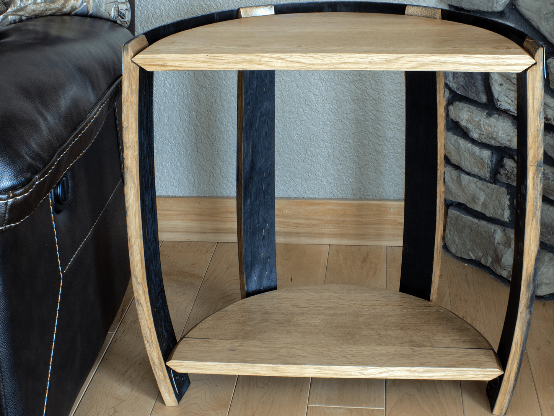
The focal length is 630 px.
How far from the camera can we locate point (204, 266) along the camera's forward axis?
143 centimetres

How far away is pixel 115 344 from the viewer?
1.16 meters

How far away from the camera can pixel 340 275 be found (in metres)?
1.37

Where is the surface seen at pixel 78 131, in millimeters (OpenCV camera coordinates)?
(-243, -94, 782)

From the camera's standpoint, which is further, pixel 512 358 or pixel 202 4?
pixel 202 4

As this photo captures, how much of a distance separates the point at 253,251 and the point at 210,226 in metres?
0.43

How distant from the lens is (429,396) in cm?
101

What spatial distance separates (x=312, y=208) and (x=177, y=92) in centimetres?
41

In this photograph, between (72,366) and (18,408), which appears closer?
(18,408)

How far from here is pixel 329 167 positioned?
1468 mm

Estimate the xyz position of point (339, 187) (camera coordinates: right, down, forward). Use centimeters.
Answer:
(15, -5, 148)

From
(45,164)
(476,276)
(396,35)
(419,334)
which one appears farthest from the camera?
(476,276)

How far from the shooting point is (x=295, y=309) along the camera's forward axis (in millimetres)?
1059

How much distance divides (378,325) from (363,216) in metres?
0.51

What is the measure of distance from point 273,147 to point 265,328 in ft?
1.03

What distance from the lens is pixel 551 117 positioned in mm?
1126

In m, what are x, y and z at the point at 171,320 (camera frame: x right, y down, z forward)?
(-0.19, 0.20, 1.11)

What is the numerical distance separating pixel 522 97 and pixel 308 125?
2.29 feet

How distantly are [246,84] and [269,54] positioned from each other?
30 cm

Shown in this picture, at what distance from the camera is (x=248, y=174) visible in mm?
1083

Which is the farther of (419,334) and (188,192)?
(188,192)

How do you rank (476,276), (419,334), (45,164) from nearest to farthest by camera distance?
(45,164) → (419,334) → (476,276)

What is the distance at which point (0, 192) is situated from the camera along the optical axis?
0.63 meters
